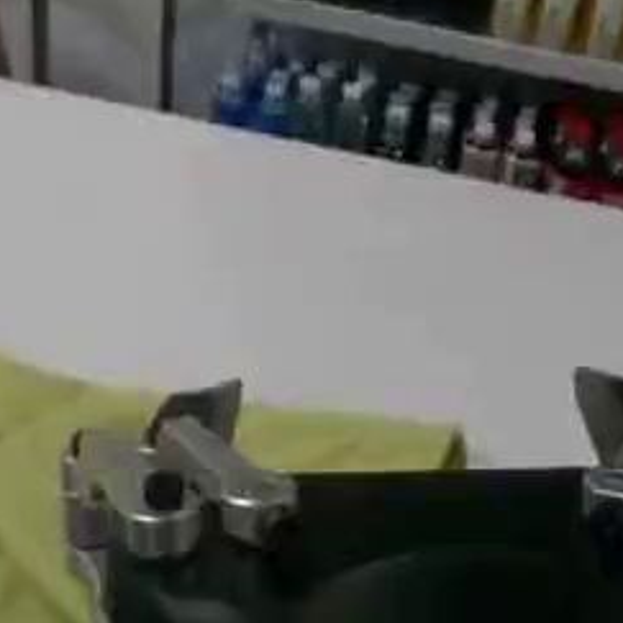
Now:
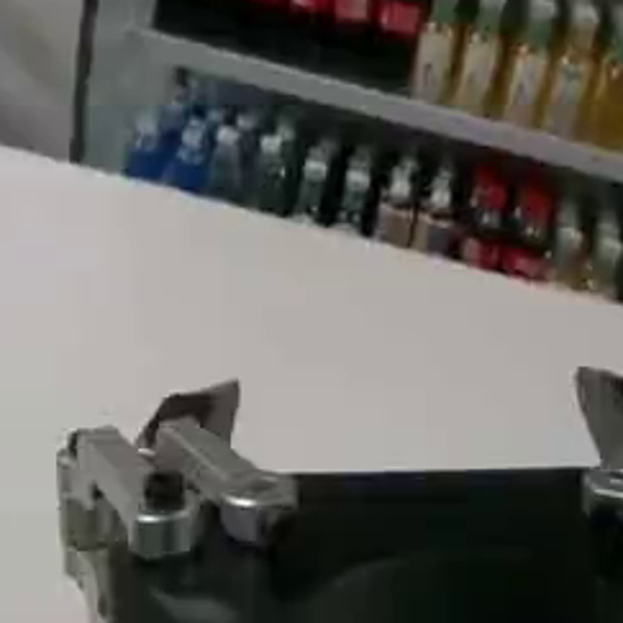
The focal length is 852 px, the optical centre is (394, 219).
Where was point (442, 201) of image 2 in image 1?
[526, 140]
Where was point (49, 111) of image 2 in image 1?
[137, 71]
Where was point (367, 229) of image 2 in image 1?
[451, 170]
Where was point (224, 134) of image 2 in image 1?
[305, 83]
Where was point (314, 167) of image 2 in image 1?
[395, 113]
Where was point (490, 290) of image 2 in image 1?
[587, 223]
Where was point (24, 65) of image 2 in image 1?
[108, 27]
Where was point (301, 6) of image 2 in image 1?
out of view
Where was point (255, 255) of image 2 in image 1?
[353, 197]
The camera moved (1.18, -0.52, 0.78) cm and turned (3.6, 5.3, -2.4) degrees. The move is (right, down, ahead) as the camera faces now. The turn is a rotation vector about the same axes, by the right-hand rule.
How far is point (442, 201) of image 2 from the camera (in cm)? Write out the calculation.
In image 1: (526, 140)
Lens distortion: small
With the camera's turn undone = (526, 140) rotated by (-3.6, -5.3, 2.4) degrees = (448, 198)
Shift in x = 448 - 442 = 6 px, too small to triangulate
Depth ≈ 139.2 cm
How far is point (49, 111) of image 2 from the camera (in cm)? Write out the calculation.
In image 1: (137, 71)
Lens distortion: small
With the camera's turn undone = (137, 71) rotated by (-3.6, -5.3, 2.4) degrees = (57, 109)
Shift in x = 57 - 49 = 8 px, too small to triangulate
Depth ≈ 205.9 cm
